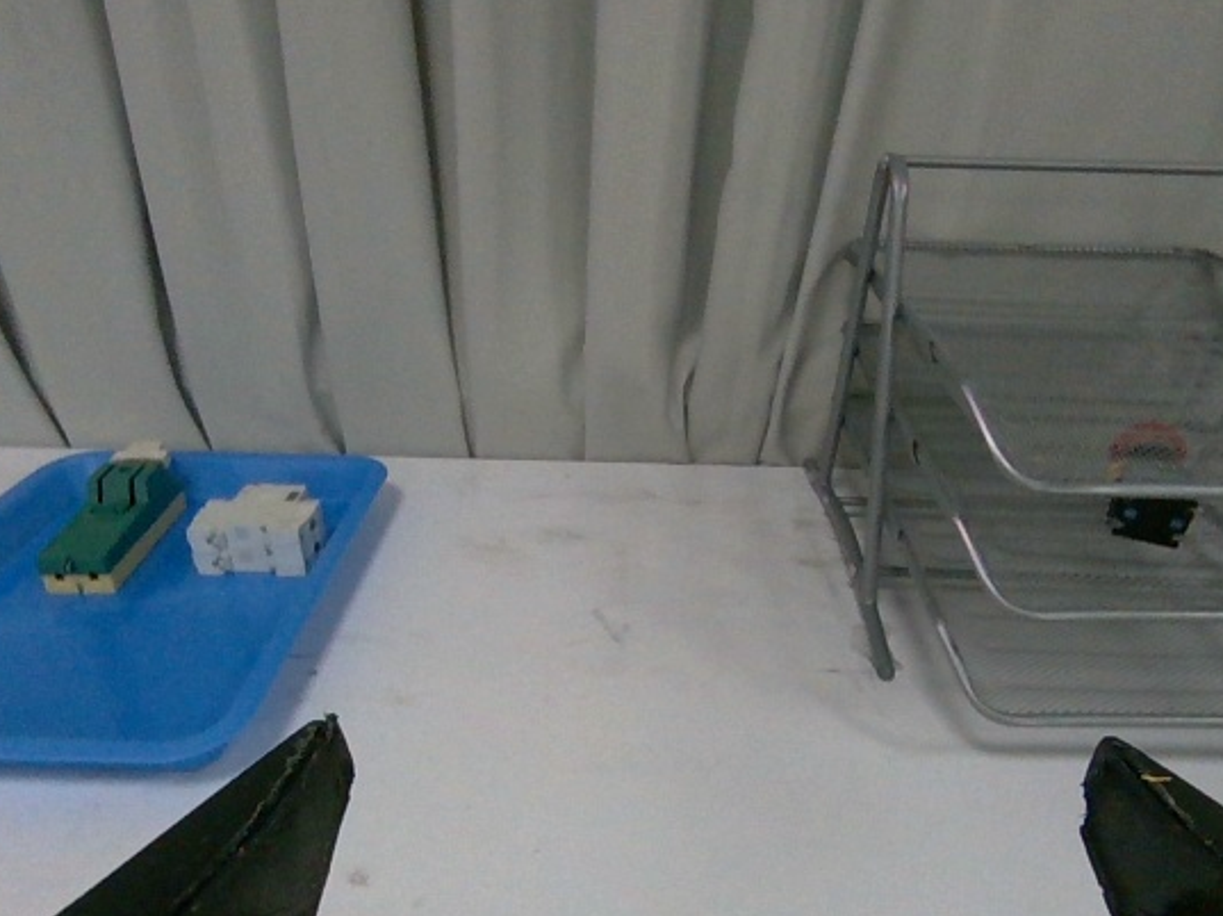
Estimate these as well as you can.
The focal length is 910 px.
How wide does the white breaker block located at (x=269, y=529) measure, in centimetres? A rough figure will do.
9 cm
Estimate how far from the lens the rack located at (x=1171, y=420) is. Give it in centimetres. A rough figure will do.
70 cm
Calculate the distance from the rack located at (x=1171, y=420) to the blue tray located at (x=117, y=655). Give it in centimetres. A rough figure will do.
75 cm
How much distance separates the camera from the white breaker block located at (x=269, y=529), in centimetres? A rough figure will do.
59 cm
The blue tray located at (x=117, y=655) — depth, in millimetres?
527 mm
